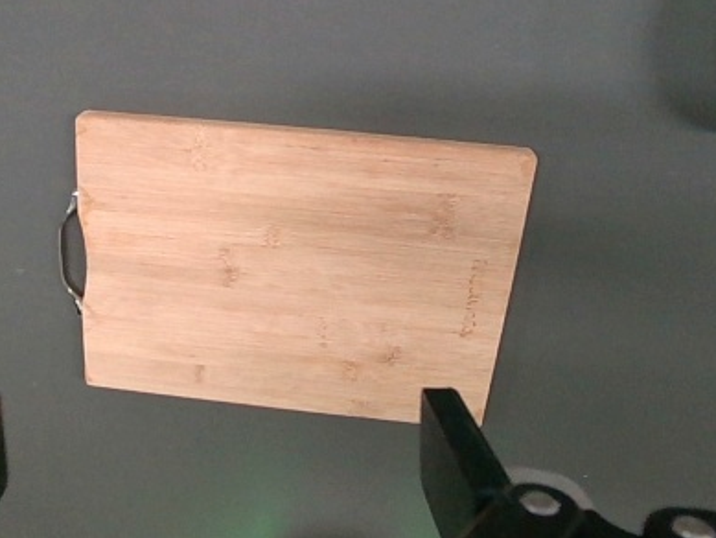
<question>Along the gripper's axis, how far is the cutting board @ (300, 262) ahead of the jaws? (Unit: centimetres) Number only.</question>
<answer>37.4</answer>
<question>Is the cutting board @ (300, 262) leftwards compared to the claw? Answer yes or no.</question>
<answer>No</answer>
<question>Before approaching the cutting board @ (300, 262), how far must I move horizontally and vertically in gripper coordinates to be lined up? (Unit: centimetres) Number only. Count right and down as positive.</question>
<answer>4.1, 4.3</answer>
